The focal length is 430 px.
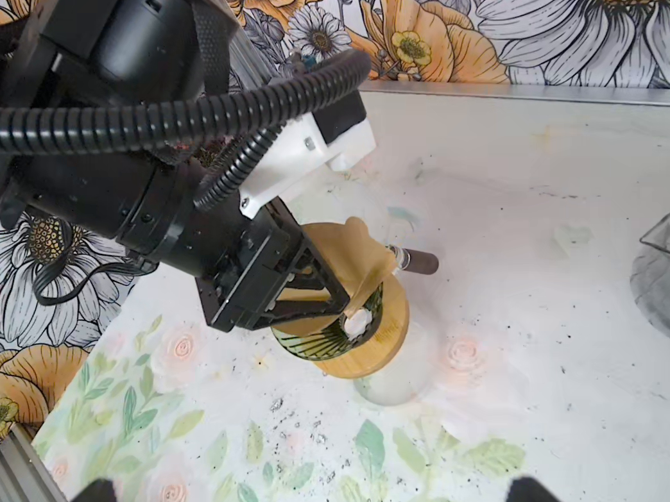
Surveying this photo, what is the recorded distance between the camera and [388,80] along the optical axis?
0.73 m

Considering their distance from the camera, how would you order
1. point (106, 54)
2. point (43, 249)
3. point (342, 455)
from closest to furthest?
point (106, 54) → point (342, 455) → point (43, 249)

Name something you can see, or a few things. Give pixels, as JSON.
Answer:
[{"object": "glass server", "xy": [391, 381]}]

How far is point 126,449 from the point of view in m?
0.56

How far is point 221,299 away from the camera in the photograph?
238 mm

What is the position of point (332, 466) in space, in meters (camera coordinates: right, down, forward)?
(-0.003, 0.207, 0.440)

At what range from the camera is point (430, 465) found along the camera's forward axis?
0.41m

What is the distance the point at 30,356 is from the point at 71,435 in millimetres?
153

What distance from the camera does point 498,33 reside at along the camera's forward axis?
1.837ft

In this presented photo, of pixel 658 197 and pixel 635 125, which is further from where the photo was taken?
pixel 635 125

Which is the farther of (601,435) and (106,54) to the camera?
(601,435)

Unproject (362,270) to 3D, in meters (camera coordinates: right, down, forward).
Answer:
(0.019, 0.014, 0.319)

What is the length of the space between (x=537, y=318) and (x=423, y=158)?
0.823 feet

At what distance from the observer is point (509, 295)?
0.45m

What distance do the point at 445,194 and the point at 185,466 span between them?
1.452 feet

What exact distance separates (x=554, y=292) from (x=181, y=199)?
0.37 metres

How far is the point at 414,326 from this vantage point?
47.8 cm

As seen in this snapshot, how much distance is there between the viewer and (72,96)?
0.577ft
